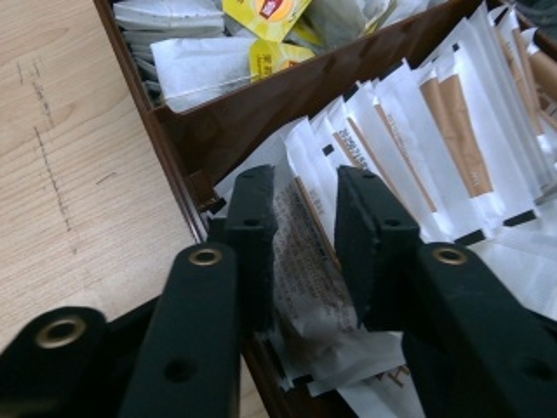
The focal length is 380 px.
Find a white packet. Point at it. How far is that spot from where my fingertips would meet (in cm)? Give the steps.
Where the fingertips would meet: at (312, 230), depth ≈ 11.2 cm
White packet: at (202, 65), depth ≈ 13.5 cm
Ahead = object depth - fingertip depth = 13.5 - 11.2 = 2.3 cm
Right of the fingertips ≈ -3.7 cm
Down from the fingertips ≈ -5.8 cm
Total distance = √(ahead² + right² + down²) = √(2.3² + (-3.7)² + (-5.8)²) = 7.3 cm
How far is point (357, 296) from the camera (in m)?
0.085
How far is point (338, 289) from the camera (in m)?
0.110
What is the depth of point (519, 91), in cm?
11.4
